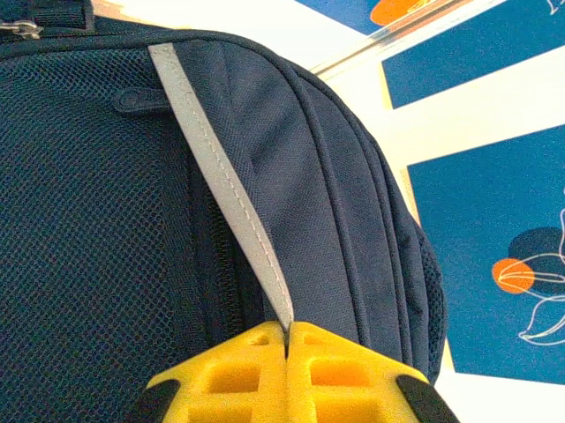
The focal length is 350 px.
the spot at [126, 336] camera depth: 10 centimeters
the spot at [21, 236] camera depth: 10 centimeters
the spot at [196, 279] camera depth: 10 centimeters
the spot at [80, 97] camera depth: 12 centimeters
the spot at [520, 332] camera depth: 60 centimeters
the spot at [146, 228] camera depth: 11 centimeters
